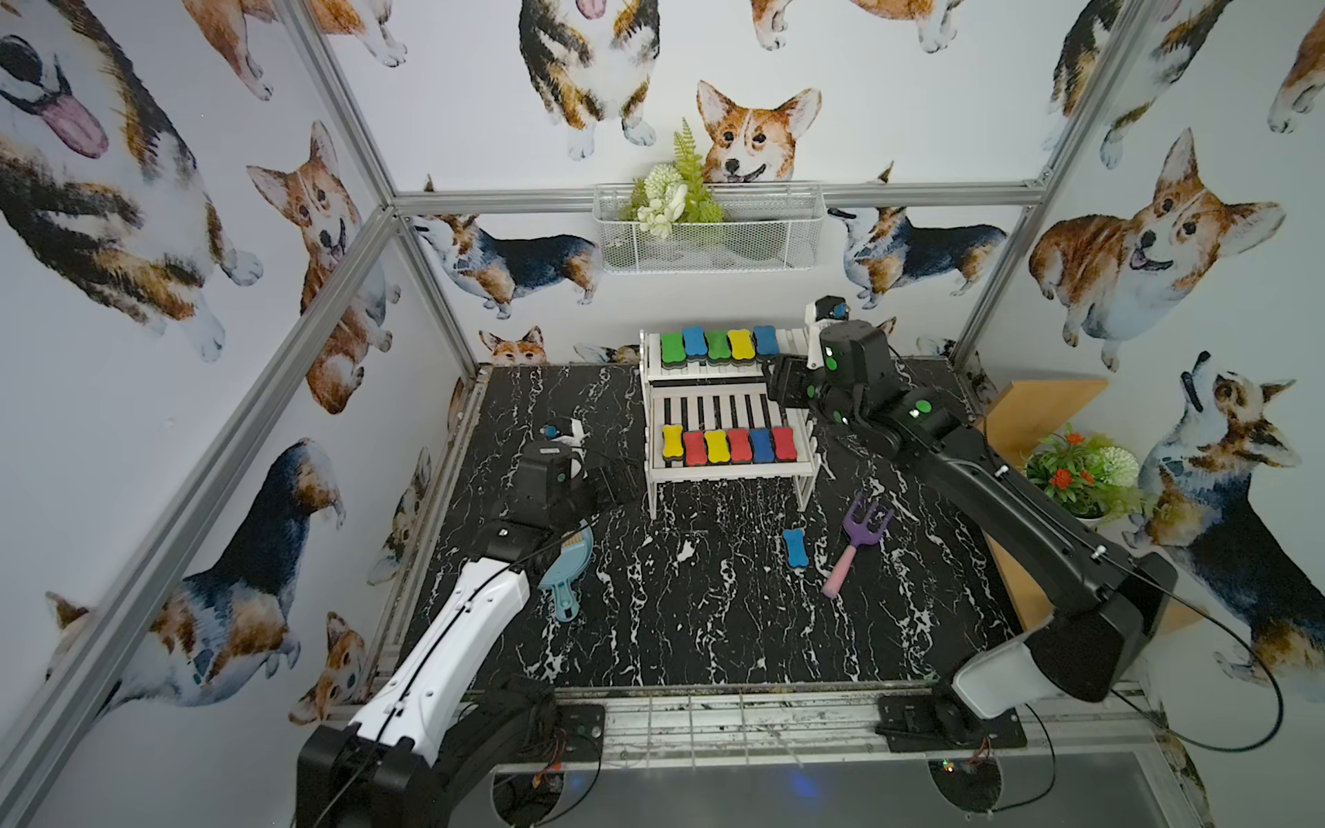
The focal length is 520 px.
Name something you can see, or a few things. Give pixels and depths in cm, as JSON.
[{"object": "blue eraser", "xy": [797, 556], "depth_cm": 92.0}, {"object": "blue eraser bottom shelf", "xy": [762, 451], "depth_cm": 89.6}, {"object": "green fern white flowers", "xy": [664, 192], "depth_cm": 81.5}, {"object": "purple toy rake pink handle", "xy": [869, 530], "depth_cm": 95.9}, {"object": "yellow eraser", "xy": [672, 434], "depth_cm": 92.3}]
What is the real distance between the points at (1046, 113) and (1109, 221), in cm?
21.0
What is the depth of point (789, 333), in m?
0.904
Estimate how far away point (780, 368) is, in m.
0.674
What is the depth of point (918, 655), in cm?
82.3
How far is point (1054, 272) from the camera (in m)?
0.961
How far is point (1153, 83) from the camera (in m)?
0.750
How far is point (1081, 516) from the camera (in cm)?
78.1
